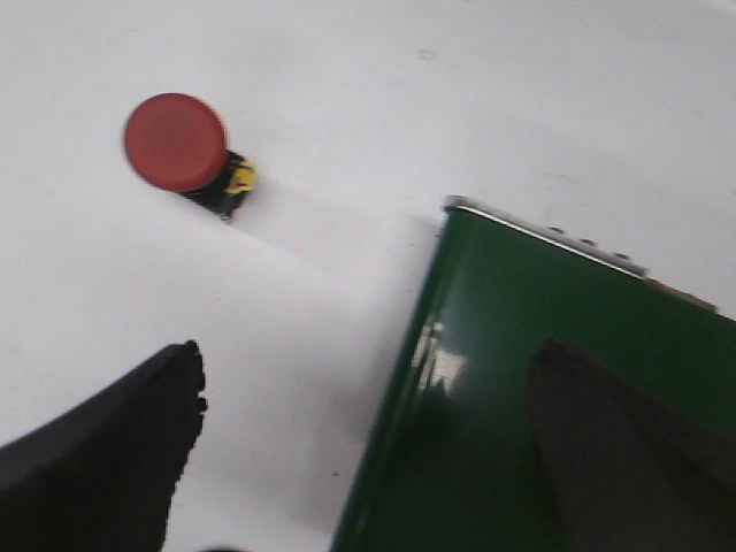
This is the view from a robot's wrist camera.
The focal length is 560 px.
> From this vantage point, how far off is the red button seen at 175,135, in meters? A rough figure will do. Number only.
0.22
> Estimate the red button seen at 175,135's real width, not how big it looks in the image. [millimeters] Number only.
37
